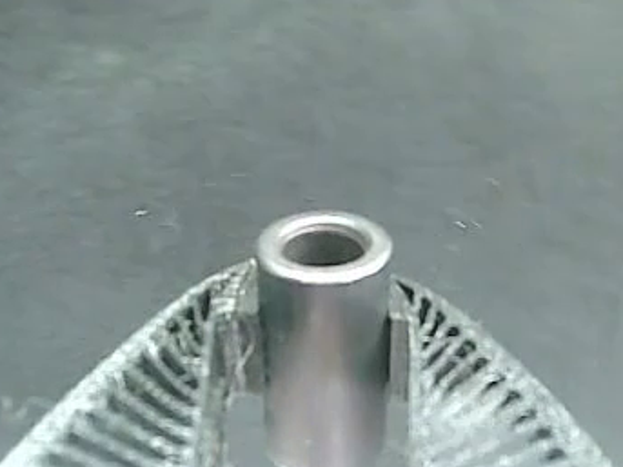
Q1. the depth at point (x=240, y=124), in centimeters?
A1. 28.6

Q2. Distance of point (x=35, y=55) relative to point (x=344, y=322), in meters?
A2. 0.204

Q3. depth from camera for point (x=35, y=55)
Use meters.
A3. 0.279

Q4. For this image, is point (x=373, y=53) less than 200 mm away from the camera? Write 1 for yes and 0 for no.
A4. 0

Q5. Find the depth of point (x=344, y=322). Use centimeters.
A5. 11.5

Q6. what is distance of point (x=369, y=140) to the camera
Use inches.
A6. 11.5

